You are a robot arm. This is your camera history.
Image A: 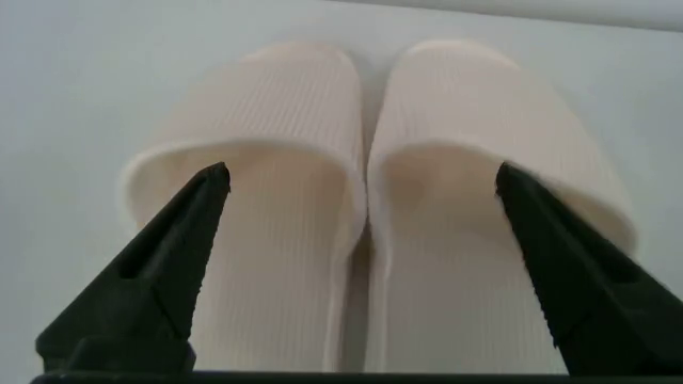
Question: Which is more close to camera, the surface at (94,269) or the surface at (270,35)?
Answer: surface at (94,269)

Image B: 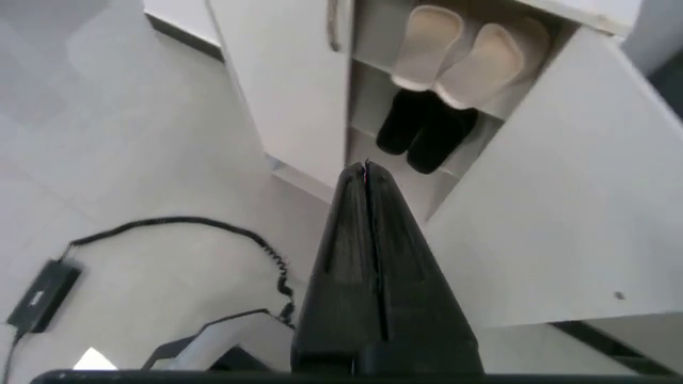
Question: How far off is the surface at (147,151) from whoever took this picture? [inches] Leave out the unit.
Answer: 46.6

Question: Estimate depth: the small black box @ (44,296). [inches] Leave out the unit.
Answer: 38.5

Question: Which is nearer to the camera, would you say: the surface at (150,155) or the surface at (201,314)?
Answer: surface at (201,314)

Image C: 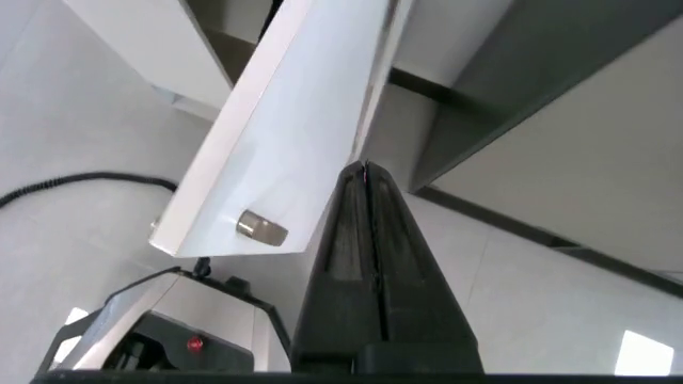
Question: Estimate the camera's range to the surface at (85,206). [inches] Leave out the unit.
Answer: 36.1

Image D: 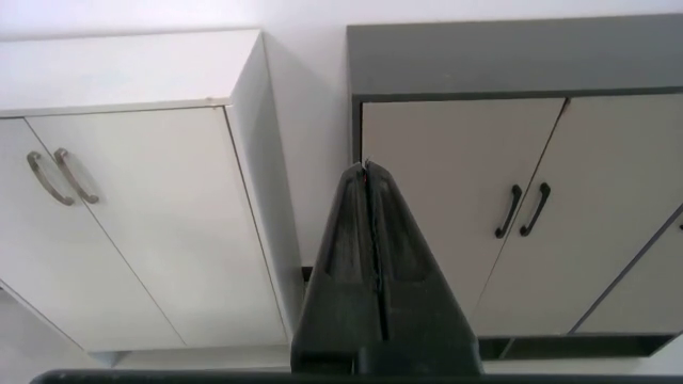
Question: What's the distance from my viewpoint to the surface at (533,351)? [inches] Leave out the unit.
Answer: 44.2

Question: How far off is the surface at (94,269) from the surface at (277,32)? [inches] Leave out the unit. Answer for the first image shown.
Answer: 8.3

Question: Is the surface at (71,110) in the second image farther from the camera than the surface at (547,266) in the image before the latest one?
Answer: Yep.

